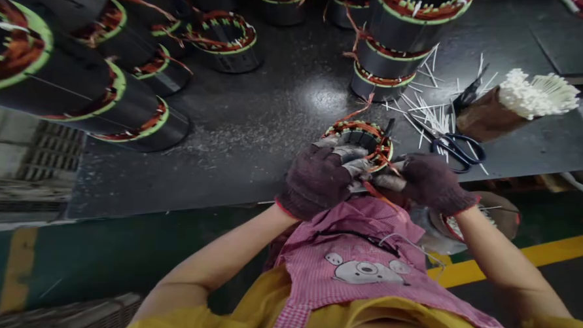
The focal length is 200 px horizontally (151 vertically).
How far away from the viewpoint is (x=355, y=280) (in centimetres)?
28.1

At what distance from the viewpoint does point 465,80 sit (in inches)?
15.51

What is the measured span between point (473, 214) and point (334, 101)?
0.366 metres

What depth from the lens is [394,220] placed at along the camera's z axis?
0.473 meters

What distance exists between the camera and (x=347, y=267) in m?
0.320

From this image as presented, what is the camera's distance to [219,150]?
0.416 metres

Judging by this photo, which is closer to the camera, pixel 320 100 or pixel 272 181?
pixel 272 181

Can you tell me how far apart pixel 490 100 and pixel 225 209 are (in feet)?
4.072

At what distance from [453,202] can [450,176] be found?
4.9 cm

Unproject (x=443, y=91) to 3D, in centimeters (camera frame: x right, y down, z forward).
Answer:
(32.9, -21.3, 39.3)

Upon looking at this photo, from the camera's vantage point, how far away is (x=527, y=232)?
801mm

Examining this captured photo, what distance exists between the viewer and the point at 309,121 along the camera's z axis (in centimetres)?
41.4

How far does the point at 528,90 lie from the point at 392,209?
0.406 metres

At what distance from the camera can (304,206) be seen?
0.906ft

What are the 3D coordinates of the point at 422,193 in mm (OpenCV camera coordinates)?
(180, 54, 249)

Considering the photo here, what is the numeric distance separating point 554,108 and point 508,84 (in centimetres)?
8.0

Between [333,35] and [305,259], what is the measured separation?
0.629 m

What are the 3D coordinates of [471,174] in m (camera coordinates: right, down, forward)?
(0.336, 0.025, 0.321)

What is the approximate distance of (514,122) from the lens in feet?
0.865
